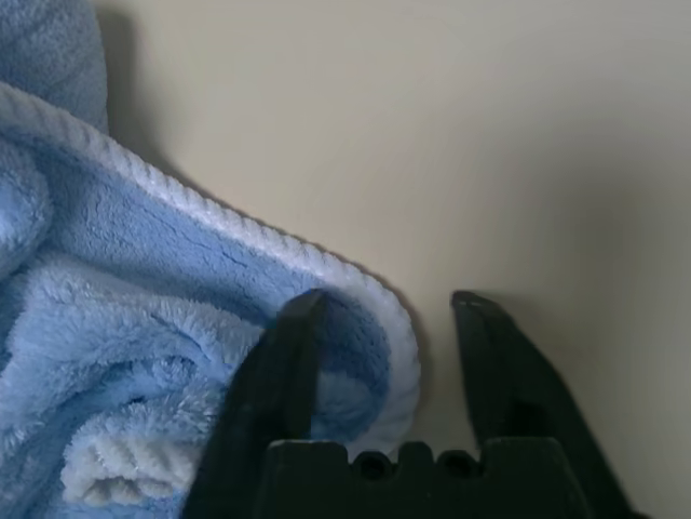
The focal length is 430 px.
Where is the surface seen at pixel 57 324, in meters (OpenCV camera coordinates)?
(-0.067, 0.016, 0.100)

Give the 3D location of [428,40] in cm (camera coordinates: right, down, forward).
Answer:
(2.8, -6.9, 13.2)

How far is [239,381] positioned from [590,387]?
10.3cm

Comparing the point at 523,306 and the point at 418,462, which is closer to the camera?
the point at 418,462

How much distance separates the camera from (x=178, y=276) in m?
0.121

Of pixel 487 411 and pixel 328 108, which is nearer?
pixel 487 411

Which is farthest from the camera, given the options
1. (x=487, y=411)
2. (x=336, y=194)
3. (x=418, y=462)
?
(x=336, y=194)

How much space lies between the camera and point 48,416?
105mm

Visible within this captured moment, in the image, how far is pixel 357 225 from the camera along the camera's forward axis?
13.3 cm

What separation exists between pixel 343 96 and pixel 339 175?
0.083ft

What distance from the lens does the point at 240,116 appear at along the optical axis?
13.8cm

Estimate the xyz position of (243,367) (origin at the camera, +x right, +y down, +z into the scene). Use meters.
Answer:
(-0.020, 0.022, 0.089)

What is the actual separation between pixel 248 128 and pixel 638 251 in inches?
4.93

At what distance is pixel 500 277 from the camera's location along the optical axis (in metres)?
0.128

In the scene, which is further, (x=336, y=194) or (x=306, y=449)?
(x=336, y=194)

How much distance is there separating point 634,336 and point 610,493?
7.8 centimetres

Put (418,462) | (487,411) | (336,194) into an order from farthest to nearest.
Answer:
(336,194), (487,411), (418,462)

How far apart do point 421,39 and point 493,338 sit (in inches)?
3.75

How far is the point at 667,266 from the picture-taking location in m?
0.123

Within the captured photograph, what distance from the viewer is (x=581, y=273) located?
0.126 metres

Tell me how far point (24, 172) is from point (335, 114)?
87mm

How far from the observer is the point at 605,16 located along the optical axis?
0.127 metres

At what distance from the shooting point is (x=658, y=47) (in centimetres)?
12.5
